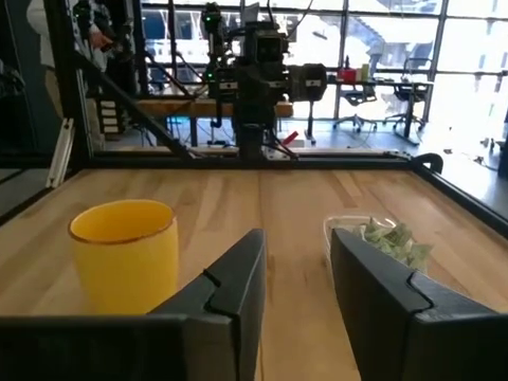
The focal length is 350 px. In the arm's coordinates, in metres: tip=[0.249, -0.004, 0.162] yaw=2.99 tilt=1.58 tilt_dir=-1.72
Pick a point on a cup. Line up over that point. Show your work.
Cup: at (140, 265)
Where the gripper would land: below the image
Error right in the image: about -0.117 m
Error up in the image: about 0.140 m
Image right, in the arm's axes = (cos(yaw), sin(yaw)) = (cos(2.99), sin(2.99)) = (-0.989, 0.151)
Image up, in the arm's axes = (-sin(yaw), cos(yaw)) = (-0.151, -0.989)
Move = error right * image right + error up * image up = -0.117 * (-0.989, 0.151) + 0.140 * (-0.151, -0.989) = (0.095, -0.156) m
Target = tip + move = (0.249, -0.004) + (0.095, -0.156) = (0.344, -0.160) m
Length of the move = sqrt(0.095^2 + (-0.156)^2) = 0.183 m
Lined up already (within 0.02 m)? 0.183 >= 0.02, so no
